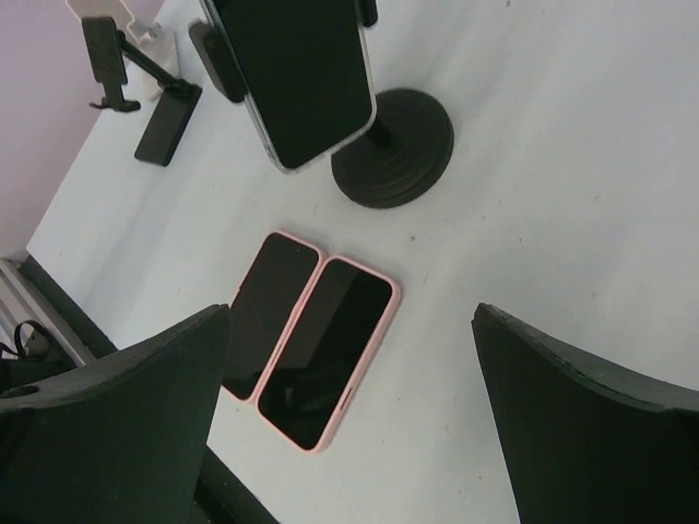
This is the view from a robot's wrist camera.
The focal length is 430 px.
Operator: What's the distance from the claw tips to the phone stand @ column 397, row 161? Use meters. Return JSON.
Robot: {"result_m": 0.236}
